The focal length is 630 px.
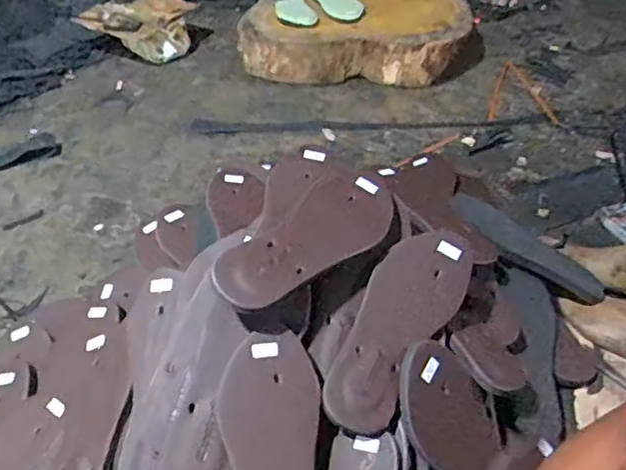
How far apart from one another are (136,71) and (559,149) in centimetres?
90.2

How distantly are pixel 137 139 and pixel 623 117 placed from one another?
3.191 ft

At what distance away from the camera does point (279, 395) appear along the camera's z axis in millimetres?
601

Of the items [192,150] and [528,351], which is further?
[192,150]

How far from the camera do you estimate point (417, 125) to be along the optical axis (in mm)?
1233

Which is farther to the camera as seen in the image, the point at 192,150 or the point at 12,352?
the point at 192,150

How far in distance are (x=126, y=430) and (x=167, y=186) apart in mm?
571

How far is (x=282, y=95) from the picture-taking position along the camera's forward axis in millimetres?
1286

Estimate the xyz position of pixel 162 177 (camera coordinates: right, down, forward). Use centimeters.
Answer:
(-26.9, -10.2, 111.9)

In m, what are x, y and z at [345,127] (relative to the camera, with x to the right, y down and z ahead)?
(0.064, -0.208, 1.218)

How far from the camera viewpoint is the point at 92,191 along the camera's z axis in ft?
3.63

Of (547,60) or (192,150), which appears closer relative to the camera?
(192,150)

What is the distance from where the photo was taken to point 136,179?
112.3 centimetres

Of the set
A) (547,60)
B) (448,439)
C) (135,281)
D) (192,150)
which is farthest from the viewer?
(547,60)

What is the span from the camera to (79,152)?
1182 millimetres

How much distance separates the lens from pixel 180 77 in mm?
1350

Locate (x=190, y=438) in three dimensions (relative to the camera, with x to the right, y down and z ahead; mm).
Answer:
(-114, 188, 581)

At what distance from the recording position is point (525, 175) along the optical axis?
3.749 ft

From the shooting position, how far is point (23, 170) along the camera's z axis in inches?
45.68

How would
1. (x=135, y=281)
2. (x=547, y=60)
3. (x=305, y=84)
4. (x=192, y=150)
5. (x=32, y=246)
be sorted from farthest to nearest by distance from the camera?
1. (x=547, y=60)
2. (x=305, y=84)
3. (x=192, y=150)
4. (x=32, y=246)
5. (x=135, y=281)

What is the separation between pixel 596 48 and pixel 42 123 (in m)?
1.31

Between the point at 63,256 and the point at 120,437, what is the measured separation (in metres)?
0.47

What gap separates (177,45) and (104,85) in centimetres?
20.8
